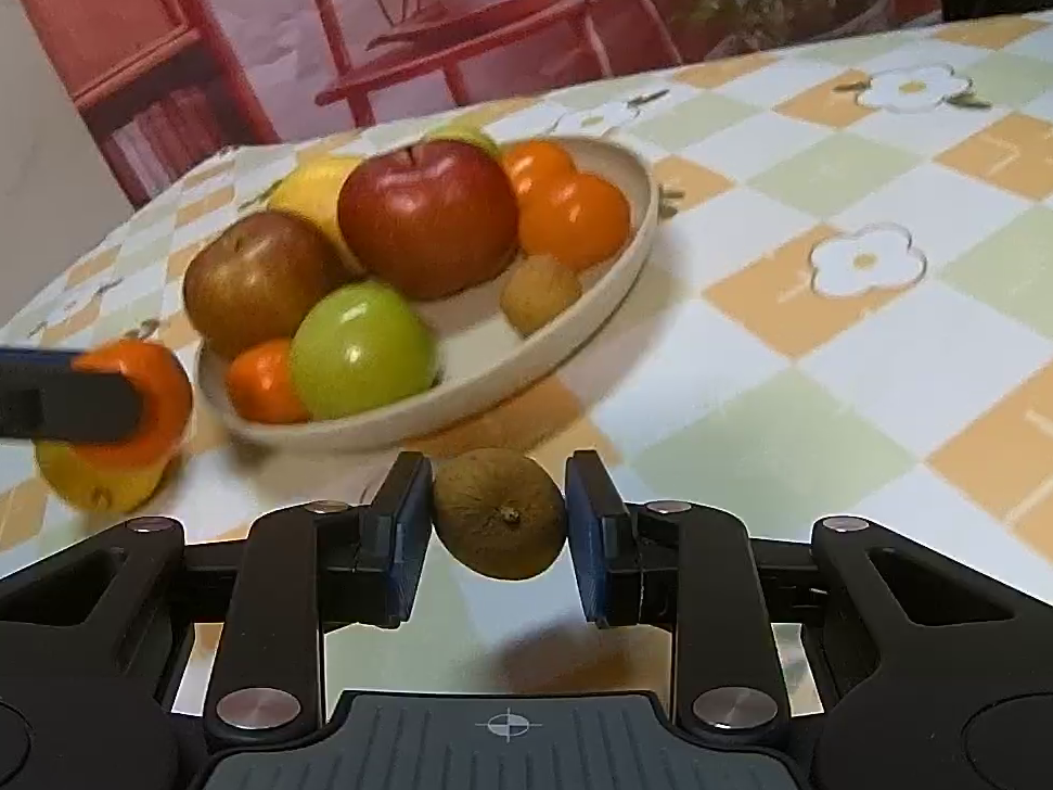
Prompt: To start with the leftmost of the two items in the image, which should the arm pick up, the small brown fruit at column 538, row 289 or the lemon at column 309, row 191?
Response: The lemon

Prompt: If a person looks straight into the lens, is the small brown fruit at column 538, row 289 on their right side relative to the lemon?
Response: No

